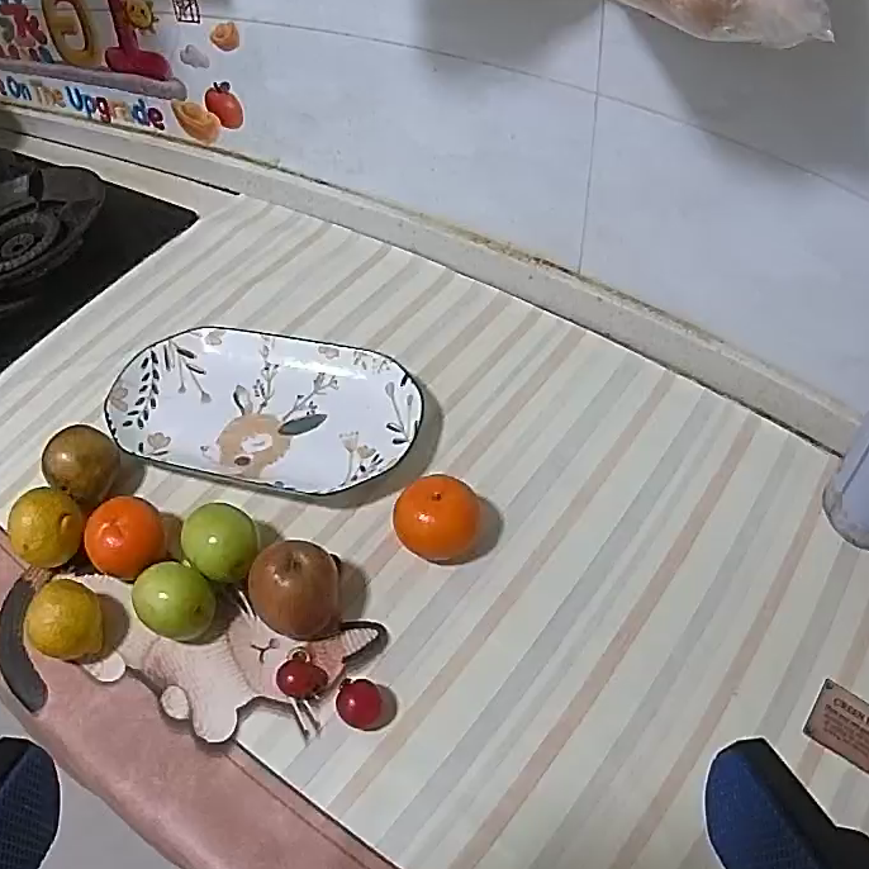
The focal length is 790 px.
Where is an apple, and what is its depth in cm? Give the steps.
Location: (171, 596)
Edges: (145, 570), (205, 630)
Apparent span = sqrt((205 - 145)^2 + (630 - 570)^2) = 85 px
Actual span ≈ 5.9 cm
Distance = focal length * actual span / apparent span = 790 * 5.9 / 85 = 54.8 cm
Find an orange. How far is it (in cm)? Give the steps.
Location: (438, 509)
Edges: (437, 475), (437, 561)
Apparent span = 561 - 475 = 86 px
Actual span ≈ 6.1 cm
Distance = focal length * actual span / apparent span = 790 * 6.1 / 86 = 56.0 cm
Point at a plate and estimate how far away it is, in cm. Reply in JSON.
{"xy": [305, 418], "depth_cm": 65.7}
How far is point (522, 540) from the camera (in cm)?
58.3
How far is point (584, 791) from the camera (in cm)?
47.4
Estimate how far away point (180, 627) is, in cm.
52.8
